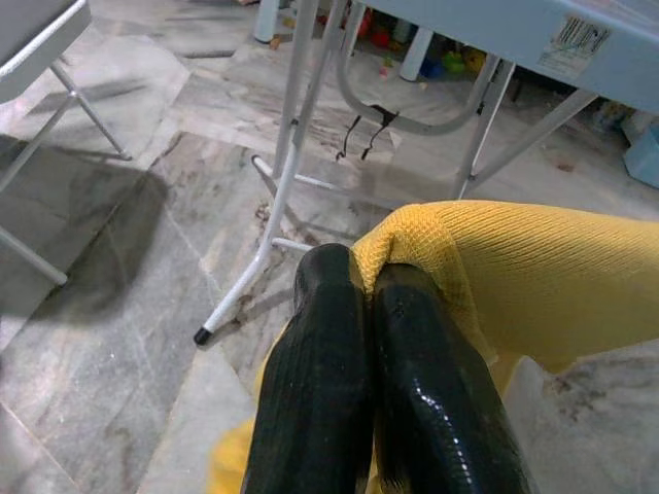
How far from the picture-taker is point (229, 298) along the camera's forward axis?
87.3 cm

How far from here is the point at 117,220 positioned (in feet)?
3.285

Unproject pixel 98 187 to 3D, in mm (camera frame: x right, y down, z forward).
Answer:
(-585, -146, 1048)

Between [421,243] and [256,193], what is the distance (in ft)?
3.686

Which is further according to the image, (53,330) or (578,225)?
(53,330)

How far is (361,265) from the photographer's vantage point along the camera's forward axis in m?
0.085

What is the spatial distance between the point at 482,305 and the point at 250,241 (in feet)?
3.278

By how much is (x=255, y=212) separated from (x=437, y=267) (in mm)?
1073

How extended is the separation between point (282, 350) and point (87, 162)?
48.48 inches

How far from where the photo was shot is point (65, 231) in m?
0.950

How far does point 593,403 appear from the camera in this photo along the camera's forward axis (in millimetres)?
1018

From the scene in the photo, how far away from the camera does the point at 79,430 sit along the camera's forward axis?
72.5cm

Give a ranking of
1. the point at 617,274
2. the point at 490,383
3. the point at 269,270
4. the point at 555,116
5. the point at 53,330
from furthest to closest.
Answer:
the point at 269,270 → the point at 53,330 → the point at 555,116 → the point at 617,274 → the point at 490,383

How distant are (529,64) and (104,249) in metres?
0.935

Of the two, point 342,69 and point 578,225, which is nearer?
point 578,225

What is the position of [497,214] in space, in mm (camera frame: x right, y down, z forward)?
(37, -7, 91)

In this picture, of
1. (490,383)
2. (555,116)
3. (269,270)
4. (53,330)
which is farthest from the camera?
(269,270)

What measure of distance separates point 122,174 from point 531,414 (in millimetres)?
1174

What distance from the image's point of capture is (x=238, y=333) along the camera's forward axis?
0.900 metres

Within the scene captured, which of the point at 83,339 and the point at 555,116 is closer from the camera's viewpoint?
the point at 555,116

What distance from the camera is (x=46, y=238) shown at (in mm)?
928

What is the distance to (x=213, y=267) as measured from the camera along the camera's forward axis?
98.9cm

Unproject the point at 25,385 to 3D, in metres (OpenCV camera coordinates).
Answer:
(-0.548, 0.252, 0.748)
